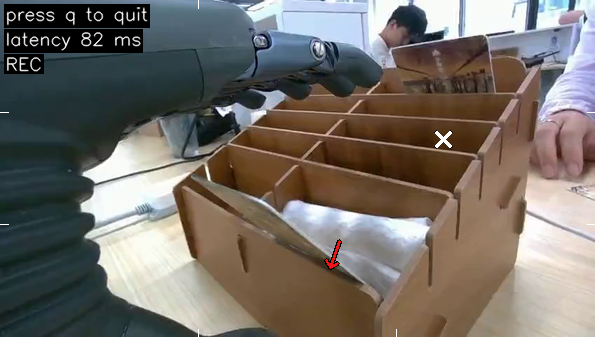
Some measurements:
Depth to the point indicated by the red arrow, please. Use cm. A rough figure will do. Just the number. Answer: 12
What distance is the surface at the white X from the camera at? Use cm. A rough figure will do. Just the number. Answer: 17
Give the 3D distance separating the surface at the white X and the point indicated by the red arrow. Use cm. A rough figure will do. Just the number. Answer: 10
